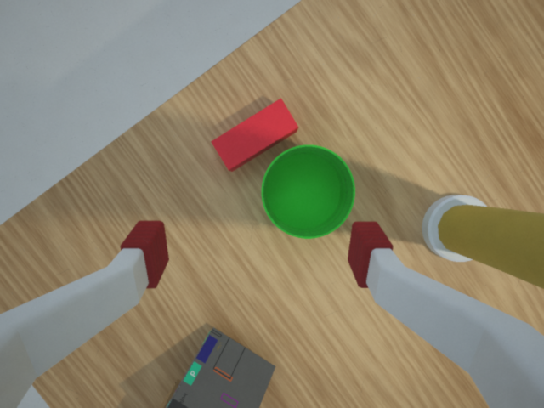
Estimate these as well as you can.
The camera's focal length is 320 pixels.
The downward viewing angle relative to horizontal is 87°.
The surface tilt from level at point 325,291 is 0°.
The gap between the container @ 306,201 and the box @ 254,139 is 0.018 metres.
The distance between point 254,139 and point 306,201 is 0.111 metres.
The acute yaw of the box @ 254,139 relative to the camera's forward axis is 58°.
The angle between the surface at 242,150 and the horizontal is 0°.
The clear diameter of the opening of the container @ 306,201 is 0.107 metres.
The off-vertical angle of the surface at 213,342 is 47°.
